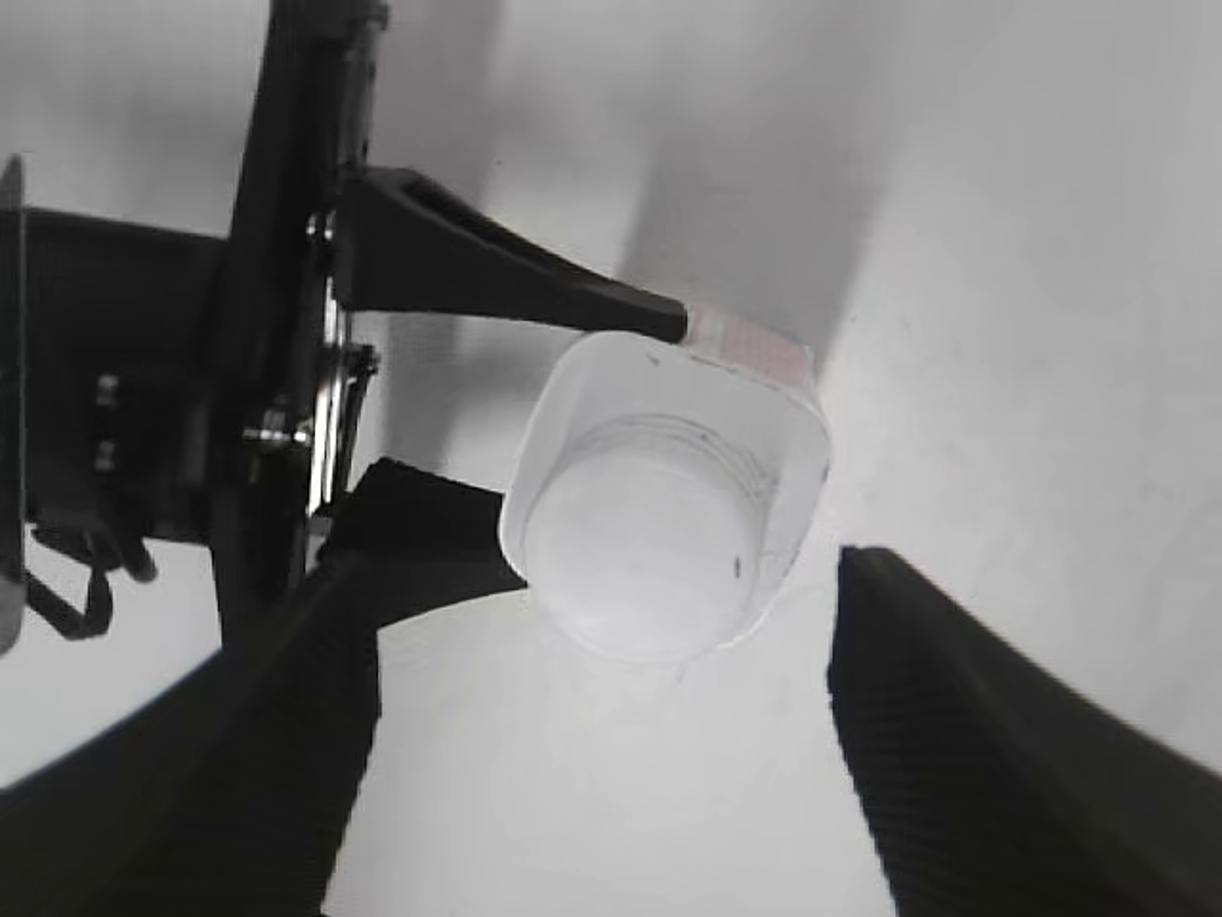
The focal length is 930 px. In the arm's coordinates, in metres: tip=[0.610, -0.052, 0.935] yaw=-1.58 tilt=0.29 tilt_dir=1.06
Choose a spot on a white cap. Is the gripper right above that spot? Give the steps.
White cap: pixel (663, 495)
Where the gripper would land: (654, 525)
Gap right in the image: about 0.002 m
Gap up in the image: about 0.005 m
Image right, in the arm's axes = (cos(yaw), sin(yaw)) = (cos(-1.58), sin(-1.58)) = (-0.009, -1.000)
Image up, in the arm's axes = (-sin(yaw), cos(yaw)) = (1.000, -0.009)
Move = gap right * image right + gap up * image up = 0.002 * (-0.009, -1.000) + 0.005 * (1.000, -0.009) = (0.005, -0.002) m
Goal = tip + move = (0.610, -0.052) + (0.005, -0.002) = (0.615, -0.054) m
Distance to move = sqrt(0.005^2 + (-0.002)^2) = 0.005 m
Lined up (within 0.02 m)? 0.005 < 0.02, so yes
